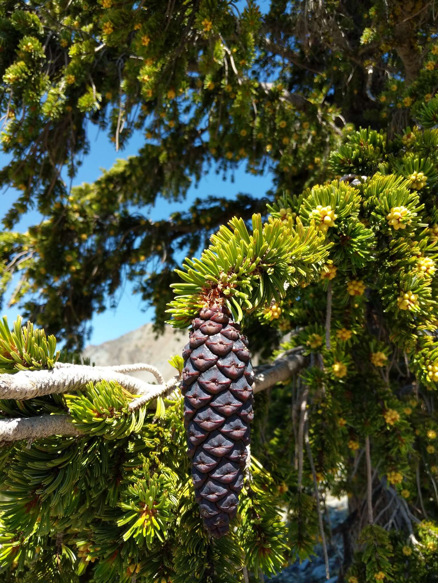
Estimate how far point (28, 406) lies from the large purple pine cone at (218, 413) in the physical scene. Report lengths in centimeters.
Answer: 9.9 centimeters
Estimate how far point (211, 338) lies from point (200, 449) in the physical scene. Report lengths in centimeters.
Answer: 5.3 centimeters
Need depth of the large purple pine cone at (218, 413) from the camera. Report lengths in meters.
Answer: 0.227 meters
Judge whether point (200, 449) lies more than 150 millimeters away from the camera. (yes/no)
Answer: yes
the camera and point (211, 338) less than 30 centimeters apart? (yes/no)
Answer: yes
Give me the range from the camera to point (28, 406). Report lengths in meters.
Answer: 0.246 meters
